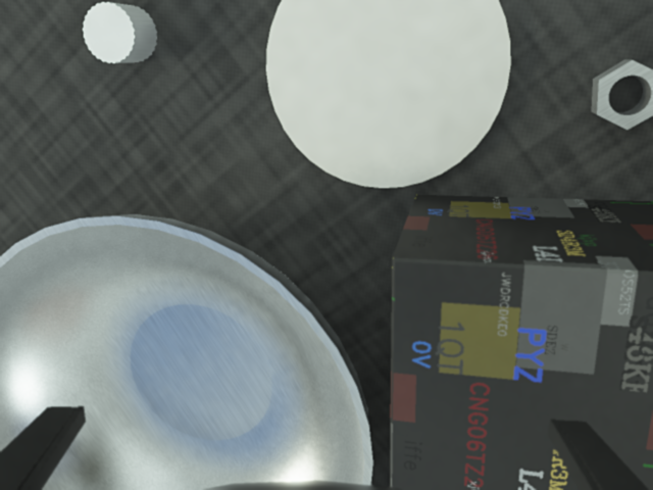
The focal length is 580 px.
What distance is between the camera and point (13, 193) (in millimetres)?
270

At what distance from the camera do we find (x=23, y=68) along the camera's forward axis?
249 mm

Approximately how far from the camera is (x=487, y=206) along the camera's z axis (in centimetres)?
20.6

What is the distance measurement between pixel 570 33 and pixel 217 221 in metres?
0.153

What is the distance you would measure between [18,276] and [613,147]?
0.234 metres

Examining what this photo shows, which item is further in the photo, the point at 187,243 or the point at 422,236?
the point at 187,243

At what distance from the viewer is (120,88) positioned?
0.792 feet

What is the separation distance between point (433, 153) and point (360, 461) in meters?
0.121

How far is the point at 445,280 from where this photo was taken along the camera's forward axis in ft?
0.506

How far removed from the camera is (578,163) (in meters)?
0.210

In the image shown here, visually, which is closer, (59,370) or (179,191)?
(179,191)

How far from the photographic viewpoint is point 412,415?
169mm

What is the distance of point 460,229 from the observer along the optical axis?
0.180m

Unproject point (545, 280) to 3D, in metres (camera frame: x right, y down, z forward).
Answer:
(0.056, 0.009, 0.148)

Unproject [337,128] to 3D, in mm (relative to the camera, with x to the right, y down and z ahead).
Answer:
(4, -45, 222)

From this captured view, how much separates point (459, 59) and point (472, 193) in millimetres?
49

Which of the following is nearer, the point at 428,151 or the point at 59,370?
the point at 428,151
